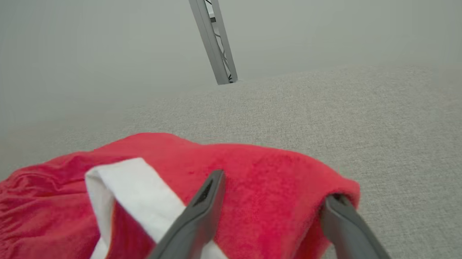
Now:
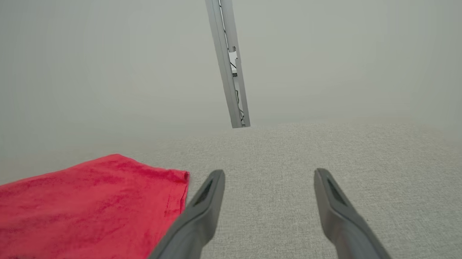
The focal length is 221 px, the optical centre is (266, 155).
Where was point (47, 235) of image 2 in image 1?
out of view
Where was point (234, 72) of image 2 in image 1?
[211, 15]
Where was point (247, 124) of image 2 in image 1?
[235, 78]
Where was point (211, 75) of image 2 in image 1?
[183, 19]
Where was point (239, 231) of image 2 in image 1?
hidden
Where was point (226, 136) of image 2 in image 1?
[194, 100]
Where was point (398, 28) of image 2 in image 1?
out of view
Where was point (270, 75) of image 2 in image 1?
[257, 13]
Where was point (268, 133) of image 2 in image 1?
[246, 93]
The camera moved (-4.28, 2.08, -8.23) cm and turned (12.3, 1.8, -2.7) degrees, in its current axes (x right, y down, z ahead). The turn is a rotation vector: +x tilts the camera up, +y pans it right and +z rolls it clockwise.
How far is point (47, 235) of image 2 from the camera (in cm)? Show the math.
Same point in image 1: out of view, so can't triangulate
Depth ≈ 20.4 cm
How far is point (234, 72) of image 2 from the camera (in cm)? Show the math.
Same point in image 1: (211, 15)
Lens distortion: small
Corrected for the turn = (211, 15) rotated by (-12.3, -1.8, 2.7) degrees = (215, 71)
Disparity in x = 215 − 234 = -19 px
Pixels from centre = 215 − 266 = -51 px
Depth = (focal length × move right − pixels from centre × move ahead) / disparity = (221 × (-4.28) − (-51) × (-8.23)) / (-19) = (-945.88 − 419.73) / (-19) = -1365.61 / (-19) = 71.9 cm
